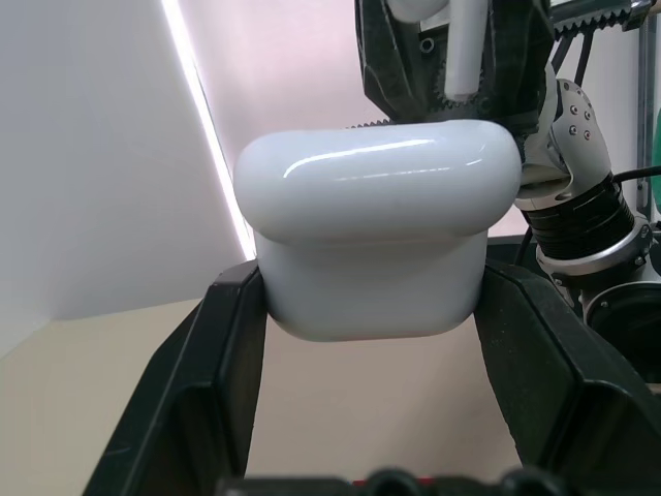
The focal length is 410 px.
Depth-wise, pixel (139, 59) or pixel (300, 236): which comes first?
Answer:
pixel (300, 236)
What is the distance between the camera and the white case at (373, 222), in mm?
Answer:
70
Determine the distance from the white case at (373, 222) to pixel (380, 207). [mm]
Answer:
3
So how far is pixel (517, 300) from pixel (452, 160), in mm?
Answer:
28
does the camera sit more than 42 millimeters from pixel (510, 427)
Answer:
Yep
